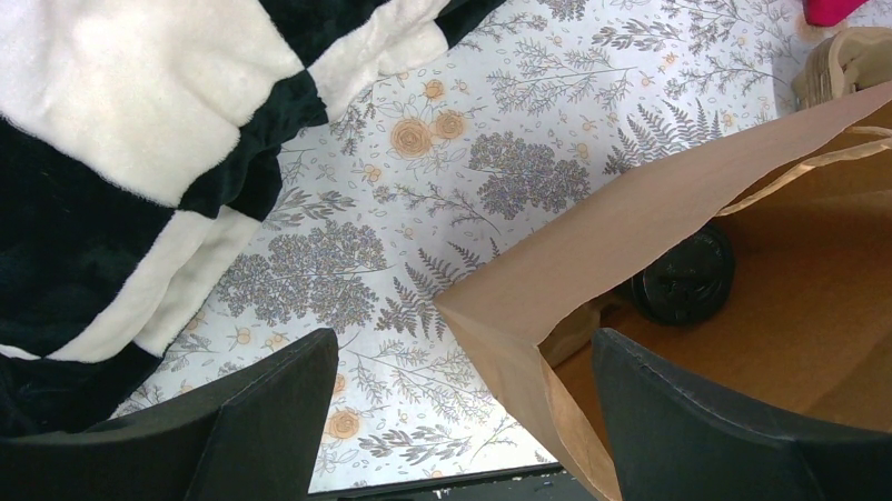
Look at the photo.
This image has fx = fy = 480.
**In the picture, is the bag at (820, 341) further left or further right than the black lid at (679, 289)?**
Right

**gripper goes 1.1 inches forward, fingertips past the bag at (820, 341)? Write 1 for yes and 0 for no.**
0

